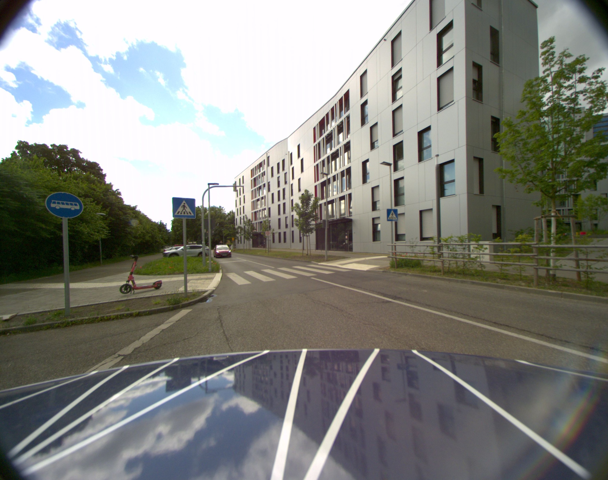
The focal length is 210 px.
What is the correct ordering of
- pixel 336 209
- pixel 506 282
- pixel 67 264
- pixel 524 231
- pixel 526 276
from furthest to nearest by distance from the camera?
pixel 336 209 > pixel 67 264 > pixel 524 231 > pixel 526 276 > pixel 506 282

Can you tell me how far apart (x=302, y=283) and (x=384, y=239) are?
40.4 ft

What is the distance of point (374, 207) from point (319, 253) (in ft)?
23.9

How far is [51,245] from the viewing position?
12570mm

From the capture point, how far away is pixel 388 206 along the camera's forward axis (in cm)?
1773

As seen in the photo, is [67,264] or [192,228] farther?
[192,228]

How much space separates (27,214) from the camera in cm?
985

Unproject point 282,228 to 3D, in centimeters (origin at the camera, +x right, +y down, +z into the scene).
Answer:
(-455, -270, 4241)

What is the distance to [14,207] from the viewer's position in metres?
9.07

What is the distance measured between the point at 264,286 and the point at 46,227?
11.8 metres

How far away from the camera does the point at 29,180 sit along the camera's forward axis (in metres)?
9.92

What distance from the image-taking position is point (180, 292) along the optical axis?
7.45 metres

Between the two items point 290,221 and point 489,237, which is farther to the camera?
point 290,221

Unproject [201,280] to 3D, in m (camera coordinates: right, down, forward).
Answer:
(-4.77, 1.78, 9.83)

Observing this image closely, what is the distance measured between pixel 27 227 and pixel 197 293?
9.71 meters

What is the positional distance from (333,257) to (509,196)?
487 inches

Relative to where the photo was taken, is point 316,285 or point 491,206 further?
point 491,206

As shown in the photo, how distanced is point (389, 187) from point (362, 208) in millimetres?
3725

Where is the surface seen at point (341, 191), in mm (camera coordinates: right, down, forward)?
(4127, -5783, 24361)

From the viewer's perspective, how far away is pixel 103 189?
19.6 metres

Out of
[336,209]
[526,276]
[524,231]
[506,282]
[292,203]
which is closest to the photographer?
[506,282]

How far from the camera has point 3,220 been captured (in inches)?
352

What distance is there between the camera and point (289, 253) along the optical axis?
2526 cm
